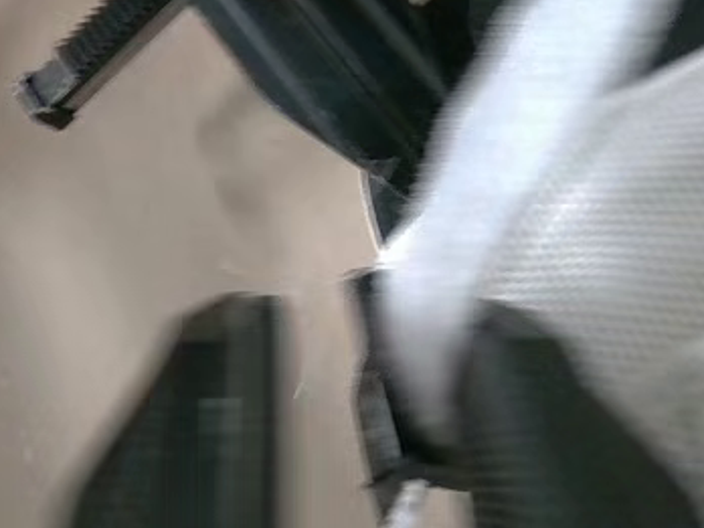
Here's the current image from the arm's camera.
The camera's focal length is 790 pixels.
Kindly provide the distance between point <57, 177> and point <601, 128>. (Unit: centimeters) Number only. 17
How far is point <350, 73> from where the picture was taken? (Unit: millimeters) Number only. 127
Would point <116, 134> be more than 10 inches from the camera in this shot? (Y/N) N
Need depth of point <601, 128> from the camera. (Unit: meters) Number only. 0.10
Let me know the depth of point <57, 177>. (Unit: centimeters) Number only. 22
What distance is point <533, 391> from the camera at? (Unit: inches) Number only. 3
